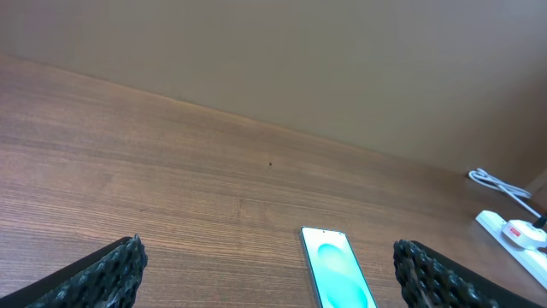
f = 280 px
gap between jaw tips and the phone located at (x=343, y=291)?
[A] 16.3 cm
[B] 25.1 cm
[B] 25.1 cm
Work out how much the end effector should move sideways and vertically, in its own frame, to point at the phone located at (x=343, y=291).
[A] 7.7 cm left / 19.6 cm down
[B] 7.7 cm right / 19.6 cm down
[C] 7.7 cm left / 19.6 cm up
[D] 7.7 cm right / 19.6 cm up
[B] 7.7 cm right / 19.6 cm down
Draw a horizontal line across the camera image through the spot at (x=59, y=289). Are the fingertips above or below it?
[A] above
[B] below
[A] above
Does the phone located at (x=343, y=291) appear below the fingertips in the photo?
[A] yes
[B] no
[A] yes
